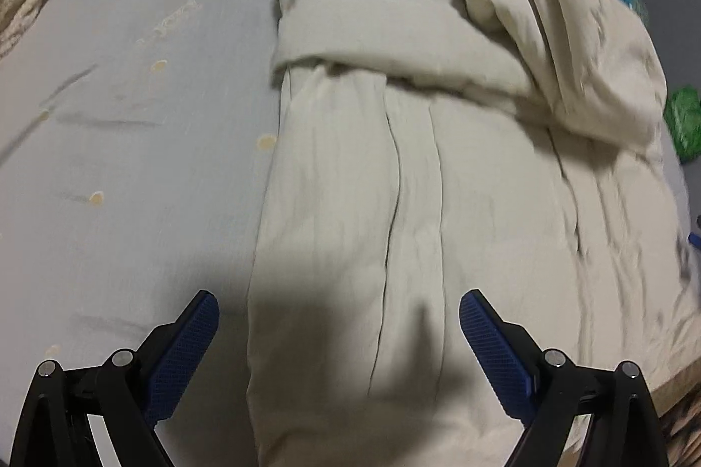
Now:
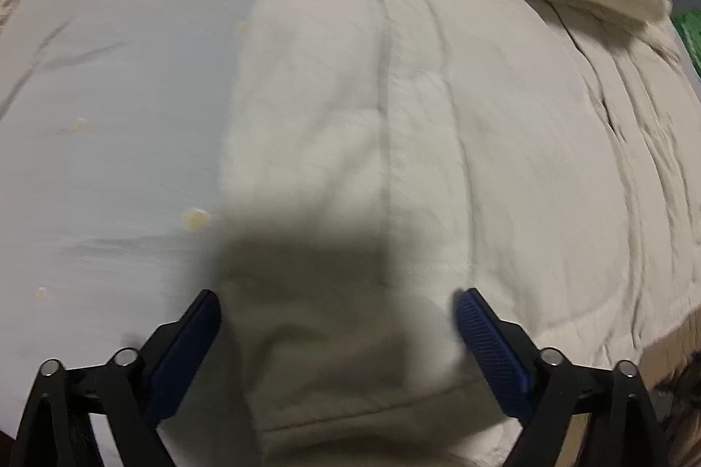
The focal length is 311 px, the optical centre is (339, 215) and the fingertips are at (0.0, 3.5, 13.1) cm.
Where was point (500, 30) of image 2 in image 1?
[495, 170]
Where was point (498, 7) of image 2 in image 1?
[498, 144]
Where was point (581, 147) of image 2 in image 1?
[547, 282]
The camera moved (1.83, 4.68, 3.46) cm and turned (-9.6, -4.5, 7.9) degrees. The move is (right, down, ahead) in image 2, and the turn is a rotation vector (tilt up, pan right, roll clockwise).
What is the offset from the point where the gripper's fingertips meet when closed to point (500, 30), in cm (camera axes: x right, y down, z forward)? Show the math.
Same point in image 1: (495, 170)
Lens distortion: too large to triangulate
Estimated depth ≈ 18.6 cm
Right of the camera ≈ 12.5 cm
Down from the camera ≈ -14.3 cm
From the fingertips = (right, down, depth) − fingertips = (12.5, -14.3, 18.6) − (0.0, 3.5, 13.1) = (12.5, -17.8, 5.5) cm
Between the fingers? no
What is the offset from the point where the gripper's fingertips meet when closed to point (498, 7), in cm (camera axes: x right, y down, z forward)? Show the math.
Same point in image 1: (498, 144)
Lens distortion: too large to triangulate
Estimated depth ≈ 18.6 cm
Right of the camera ≈ 13.0 cm
Down from the camera ≈ -16.9 cm
From the fingertips = (right, down, depth) − fingertips = (13.0, -16.9, 18.6) − (0.0, 3.5, 13.1) = (13.0, -20.4, 5.5) cm
Between the fingers? no
